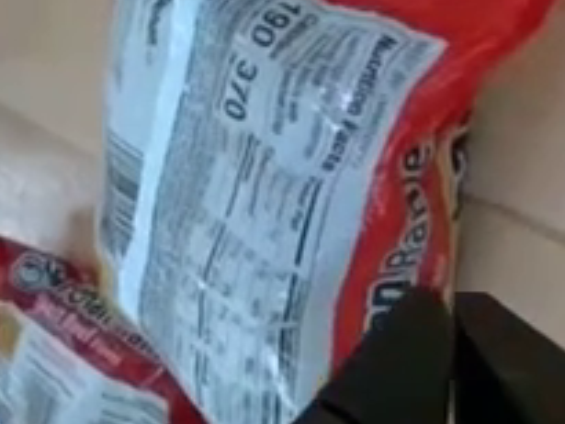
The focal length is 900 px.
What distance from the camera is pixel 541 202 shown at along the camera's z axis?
0.18 m

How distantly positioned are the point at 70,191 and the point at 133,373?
0.08m

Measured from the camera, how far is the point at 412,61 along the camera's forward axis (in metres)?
0.16

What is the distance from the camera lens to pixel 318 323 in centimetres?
17.8

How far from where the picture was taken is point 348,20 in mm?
167

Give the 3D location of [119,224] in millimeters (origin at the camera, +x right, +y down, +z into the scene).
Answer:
(-38, 3, 217)

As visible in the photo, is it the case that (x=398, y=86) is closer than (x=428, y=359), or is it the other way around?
(x=428, y=359)

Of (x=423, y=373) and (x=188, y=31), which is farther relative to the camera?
(x=188, y=31)

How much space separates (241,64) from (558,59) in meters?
0.06

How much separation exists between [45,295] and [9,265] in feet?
0.09

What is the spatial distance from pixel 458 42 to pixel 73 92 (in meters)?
0.18

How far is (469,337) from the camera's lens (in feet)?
0.29

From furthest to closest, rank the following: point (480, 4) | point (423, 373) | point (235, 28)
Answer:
point (235, 28)
point (480, 4)
point (423, 373)

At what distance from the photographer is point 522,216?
0.598ft

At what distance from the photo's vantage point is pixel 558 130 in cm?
17.0

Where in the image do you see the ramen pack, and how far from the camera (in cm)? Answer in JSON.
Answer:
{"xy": [288, 144], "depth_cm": 17.1}

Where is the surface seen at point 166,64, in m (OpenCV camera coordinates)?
(-0.024, -0.032, 0.194)

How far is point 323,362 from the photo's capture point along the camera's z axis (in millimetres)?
184
